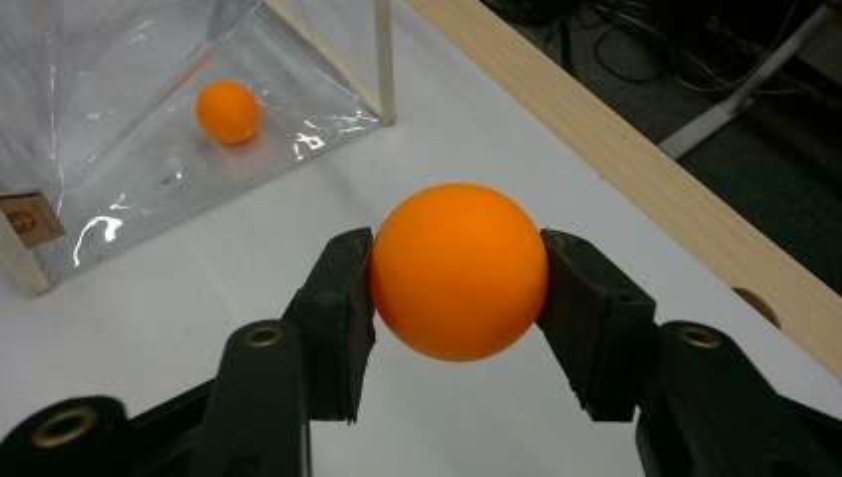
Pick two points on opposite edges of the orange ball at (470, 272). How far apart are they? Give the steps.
Actual size: about 3.5 cm
Endpoints: (370, 272), (547, 272)
Size in the image = 547 - 370 = 177 px
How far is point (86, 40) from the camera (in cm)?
33.2
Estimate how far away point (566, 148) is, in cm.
34.6
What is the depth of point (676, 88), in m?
1.43
